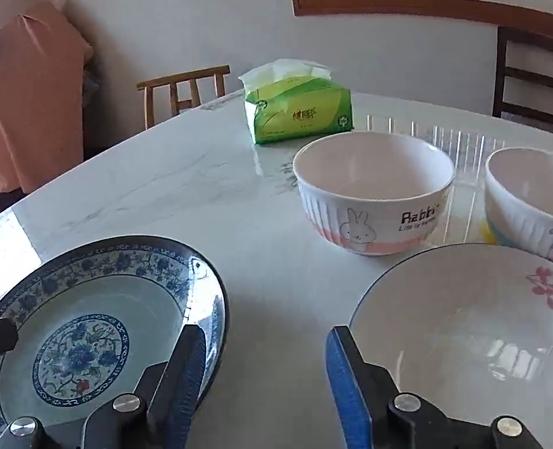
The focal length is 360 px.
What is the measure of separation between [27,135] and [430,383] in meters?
2.173

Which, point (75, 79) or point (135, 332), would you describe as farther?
point (75, 79)

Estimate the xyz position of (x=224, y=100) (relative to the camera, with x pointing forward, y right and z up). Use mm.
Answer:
(691, -103, 252)

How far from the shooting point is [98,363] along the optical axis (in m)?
0.184

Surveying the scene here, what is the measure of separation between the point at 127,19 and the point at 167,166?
167.4cm

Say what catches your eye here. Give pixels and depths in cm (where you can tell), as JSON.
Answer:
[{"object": "rabbit bowl", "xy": [373, 196]}, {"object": "green tissue pack", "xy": [297, 110], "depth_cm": 43.3}, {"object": "smaller cartoon bowl", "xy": [549, 203], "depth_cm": 23.5}, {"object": "blue-and-white patterned plate", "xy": [102, 285], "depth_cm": 24.3}]

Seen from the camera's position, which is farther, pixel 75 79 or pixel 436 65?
pixel 75 79

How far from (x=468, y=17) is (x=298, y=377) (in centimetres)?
108.3

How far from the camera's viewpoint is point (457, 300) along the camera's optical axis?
7.61 inches

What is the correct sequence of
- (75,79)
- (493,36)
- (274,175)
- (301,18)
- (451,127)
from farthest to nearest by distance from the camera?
(75,79), (301,18), (493,36), (451,127), (274,175)

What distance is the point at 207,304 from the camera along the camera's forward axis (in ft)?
0.654

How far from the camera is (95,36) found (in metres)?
1.801

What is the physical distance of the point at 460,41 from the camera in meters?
0.866

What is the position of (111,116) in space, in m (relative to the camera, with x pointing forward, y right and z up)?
(2.121, -1.083, 0.727)

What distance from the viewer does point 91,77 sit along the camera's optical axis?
6.371 feet

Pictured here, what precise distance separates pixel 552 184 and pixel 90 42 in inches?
95.81

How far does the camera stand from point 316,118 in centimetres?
44.2

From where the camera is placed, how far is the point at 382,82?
3.578 feet
